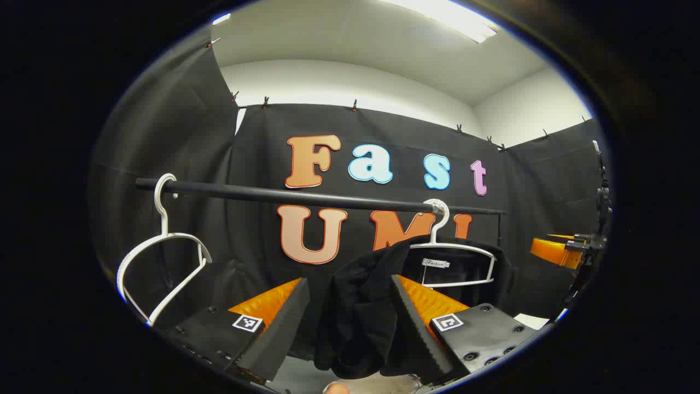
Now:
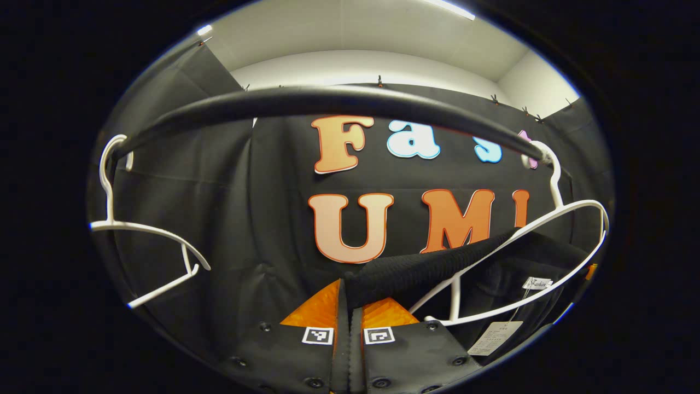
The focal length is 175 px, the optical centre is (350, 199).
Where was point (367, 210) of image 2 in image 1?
[325, 222]
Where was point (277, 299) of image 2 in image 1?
[245, 290]
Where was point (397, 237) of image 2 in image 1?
[348, 245]
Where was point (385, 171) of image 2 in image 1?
[343, 190]
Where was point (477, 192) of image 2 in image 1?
[419, 214]
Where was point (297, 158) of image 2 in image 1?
[271, 171]
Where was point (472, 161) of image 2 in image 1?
[420, 188]
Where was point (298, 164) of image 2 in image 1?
[272, 177]
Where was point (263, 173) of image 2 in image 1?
[241, 181]
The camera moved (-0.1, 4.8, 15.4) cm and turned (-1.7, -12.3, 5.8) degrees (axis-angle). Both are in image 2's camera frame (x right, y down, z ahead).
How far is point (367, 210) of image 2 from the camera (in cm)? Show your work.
Match in image 1: (325, 222)
Lens distortion: small
Without the rotation = (325, 222) rotated by (1.7, 12.3, -5.8) degrees = (365, 217)
Disparity in y = 217 − 210 = 7 px, too small to triangulate
Depth by eye ≈ 61.2 cm
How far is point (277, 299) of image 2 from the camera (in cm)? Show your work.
Match in image 1: (245, 290)
Lens distortion: too large to triangulate
Depth by eye ≈ 58.6 cm
